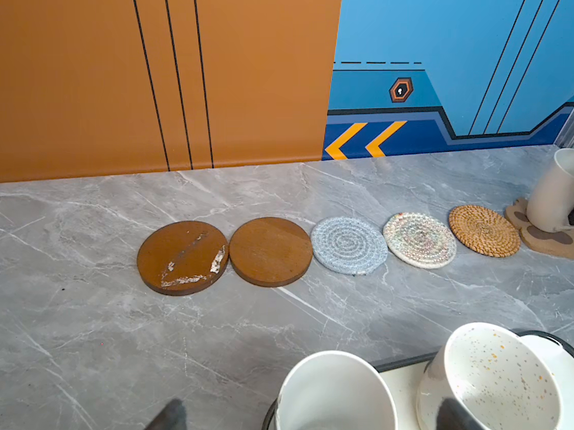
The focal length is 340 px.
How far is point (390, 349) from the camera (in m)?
0.382
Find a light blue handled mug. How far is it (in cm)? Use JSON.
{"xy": [337, 413], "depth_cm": 29.4}
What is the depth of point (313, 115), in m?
0.603
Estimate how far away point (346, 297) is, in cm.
42.5
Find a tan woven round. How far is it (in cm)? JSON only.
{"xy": [480, 228], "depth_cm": 53.6}
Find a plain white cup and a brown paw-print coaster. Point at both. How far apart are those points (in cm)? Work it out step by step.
Plain white cup: at (562, 185), depth ~ 47.7 cm
Brown paw-print coaster: at (183, 258), depth ~ 42.6 cm
Offset in the image plane ~ 51.4 cm
Depth offset = 47.7 - 42.6 = 5.1 cm
Distance = sqrt(offset in the image plane**2 + depth offset**2) = sqrt(51.4**2 + 5.1**2) = 51.7 cm
